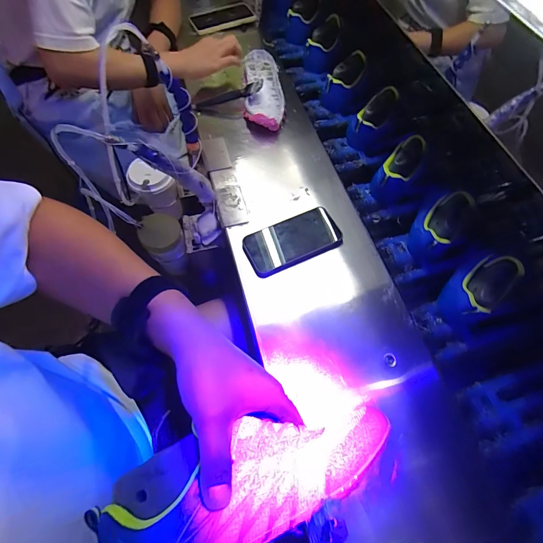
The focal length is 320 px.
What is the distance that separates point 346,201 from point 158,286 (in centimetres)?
41.5

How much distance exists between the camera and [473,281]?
19.72 inches

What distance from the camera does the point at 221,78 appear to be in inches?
30.12

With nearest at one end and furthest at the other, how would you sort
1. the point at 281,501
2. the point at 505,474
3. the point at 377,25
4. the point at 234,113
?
the point at 281,501
the point at 505,474
the point at 234,113
the point at 377,25

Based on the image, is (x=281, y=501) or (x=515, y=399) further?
(x=515, y=399)

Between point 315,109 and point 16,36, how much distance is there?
622mm

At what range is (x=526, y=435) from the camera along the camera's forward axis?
1.510 feet

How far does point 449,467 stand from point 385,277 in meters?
0.282

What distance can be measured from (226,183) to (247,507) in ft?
1.697

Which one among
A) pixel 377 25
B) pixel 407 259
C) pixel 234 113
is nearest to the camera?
pixel 407 259

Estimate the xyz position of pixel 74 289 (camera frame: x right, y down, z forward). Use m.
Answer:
(-0.201, 0.018, 0.347)

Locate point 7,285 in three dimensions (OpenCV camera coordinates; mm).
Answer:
(-231, 12, 300)

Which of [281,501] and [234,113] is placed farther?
[234,113]

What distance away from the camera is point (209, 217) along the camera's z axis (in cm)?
61.6

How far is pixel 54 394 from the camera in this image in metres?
0.347

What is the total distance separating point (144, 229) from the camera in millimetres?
606

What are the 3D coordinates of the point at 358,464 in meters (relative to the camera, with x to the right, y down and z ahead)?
(0.067, 0.147, 0.247)

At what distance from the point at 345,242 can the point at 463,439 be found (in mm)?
346

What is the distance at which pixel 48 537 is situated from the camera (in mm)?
253

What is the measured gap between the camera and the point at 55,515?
0.266m

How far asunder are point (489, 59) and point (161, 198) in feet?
3.308

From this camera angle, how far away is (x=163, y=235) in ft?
1.986

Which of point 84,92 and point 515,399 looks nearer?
point 515,399
